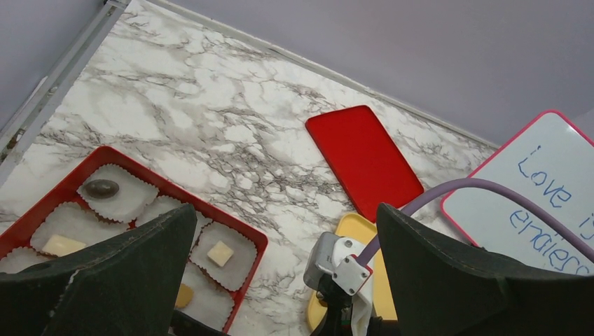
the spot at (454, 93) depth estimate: 81 centimetres
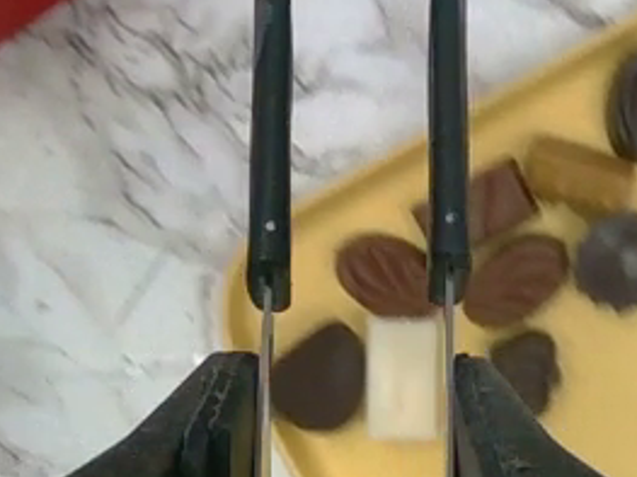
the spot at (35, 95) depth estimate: 36 centimetres
